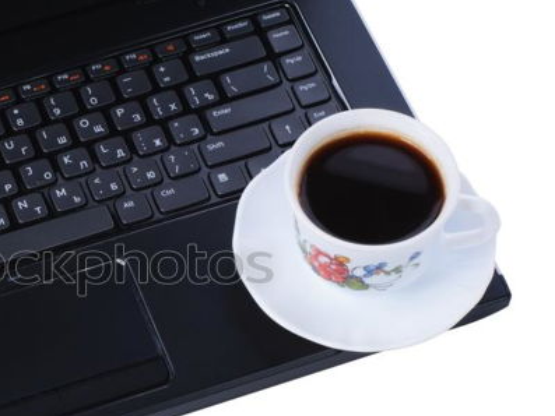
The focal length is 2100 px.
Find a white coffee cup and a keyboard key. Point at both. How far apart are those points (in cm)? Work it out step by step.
White coffee cup: pixel (387, 254), depth ≈ 91.9 cm
Keyboard key: pixel (248, 110), depth ≈ 100.6 cm
Gap across the image ≈ 8.8 cm
Depth gap = 100.6 − 91.9 = 8.7 cm
Total distance = √(gap across the image² + depth gap²) = √(8.8² + 8.7²) = 12.4 cm
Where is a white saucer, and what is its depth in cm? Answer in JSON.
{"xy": [340, 302], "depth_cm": 96.7}
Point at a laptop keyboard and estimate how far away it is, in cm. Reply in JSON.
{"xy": [14, 173], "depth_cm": 99.9}
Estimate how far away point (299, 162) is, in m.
0.945
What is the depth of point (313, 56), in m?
1.016
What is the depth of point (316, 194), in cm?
94.6
